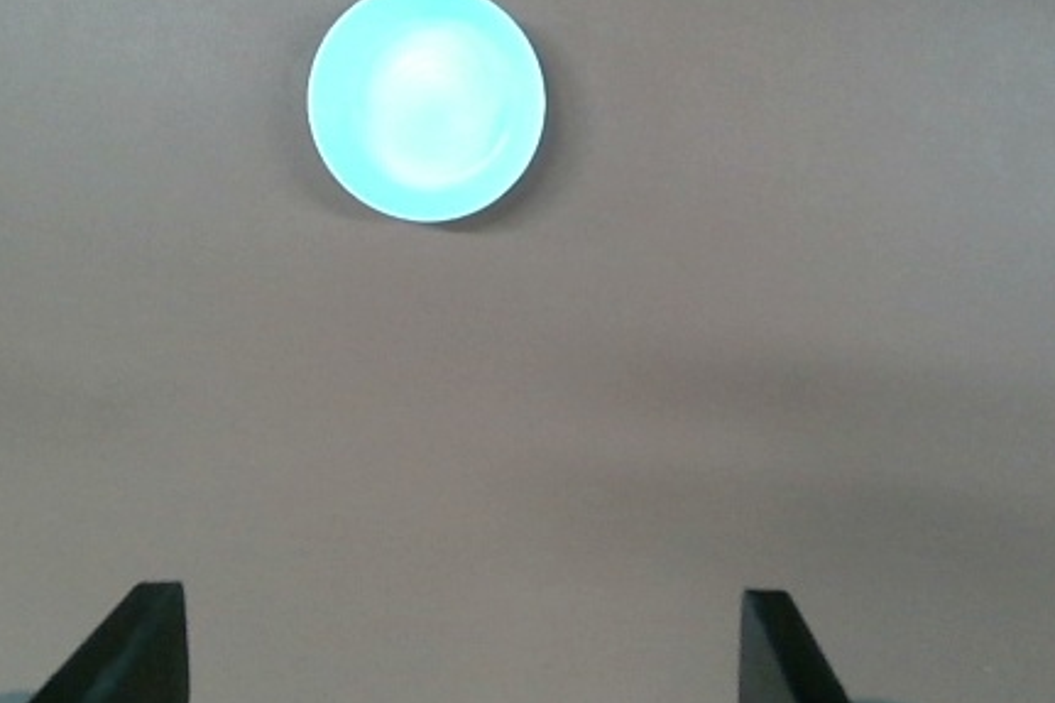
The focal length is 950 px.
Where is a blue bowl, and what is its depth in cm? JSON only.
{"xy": [424, 101], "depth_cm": 51.4}
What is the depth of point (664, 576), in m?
0.565
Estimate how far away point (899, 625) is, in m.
0.571
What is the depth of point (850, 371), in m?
0.549
